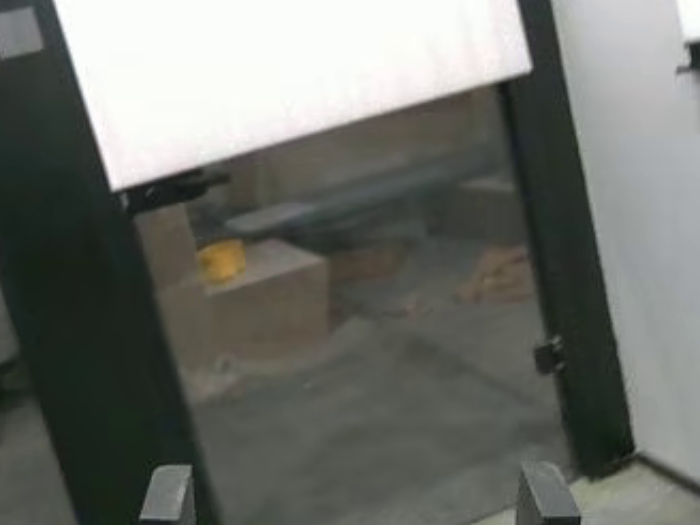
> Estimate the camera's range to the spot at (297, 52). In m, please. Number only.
1.77
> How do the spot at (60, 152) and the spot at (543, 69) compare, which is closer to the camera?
spot at (60, 152)
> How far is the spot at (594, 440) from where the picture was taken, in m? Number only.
2.13
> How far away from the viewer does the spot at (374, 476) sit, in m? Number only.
2.01
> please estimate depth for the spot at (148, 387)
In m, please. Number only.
1.77
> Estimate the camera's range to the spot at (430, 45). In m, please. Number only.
1.87
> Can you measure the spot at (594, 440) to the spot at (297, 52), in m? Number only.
1.20
